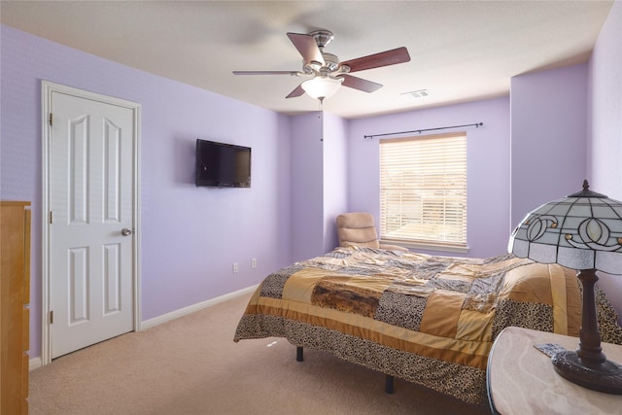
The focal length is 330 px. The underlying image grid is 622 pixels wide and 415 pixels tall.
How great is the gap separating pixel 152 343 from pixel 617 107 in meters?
3.78

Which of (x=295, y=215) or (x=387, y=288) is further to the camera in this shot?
(x=295, y=215)

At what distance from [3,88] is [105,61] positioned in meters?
0.80

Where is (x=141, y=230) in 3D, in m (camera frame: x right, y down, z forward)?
(-1.64, 0.23, 3.17)

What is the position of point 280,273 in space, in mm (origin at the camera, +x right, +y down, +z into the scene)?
(-238, 515, 2547)

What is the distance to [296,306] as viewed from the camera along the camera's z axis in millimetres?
2309

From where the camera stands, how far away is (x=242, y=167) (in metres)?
4.07

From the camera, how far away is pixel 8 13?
214 cm

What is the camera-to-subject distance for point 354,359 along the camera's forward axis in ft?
6.76

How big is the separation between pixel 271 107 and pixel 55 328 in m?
3.31

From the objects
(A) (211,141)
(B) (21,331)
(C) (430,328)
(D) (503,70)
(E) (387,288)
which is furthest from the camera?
(A) (211,141)

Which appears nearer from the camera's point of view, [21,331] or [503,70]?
[21,331]

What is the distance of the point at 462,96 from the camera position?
3932 mm

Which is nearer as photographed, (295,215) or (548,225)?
(548,225)

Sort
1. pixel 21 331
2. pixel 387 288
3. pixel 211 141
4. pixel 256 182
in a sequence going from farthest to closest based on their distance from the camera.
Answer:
pixel 256 182, pixel 211 141, pixel 387 288, pixel 21 331

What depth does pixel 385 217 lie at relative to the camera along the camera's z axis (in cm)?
494

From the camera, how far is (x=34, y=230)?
2.47 meters

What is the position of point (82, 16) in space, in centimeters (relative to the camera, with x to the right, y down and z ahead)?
(-152, -127, 217)

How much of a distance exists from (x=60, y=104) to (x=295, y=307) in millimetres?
2441

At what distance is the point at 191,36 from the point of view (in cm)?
243

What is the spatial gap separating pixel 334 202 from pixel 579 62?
10.1 feet

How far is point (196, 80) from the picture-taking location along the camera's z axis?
3387 millimetres

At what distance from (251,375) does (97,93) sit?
8.69ft
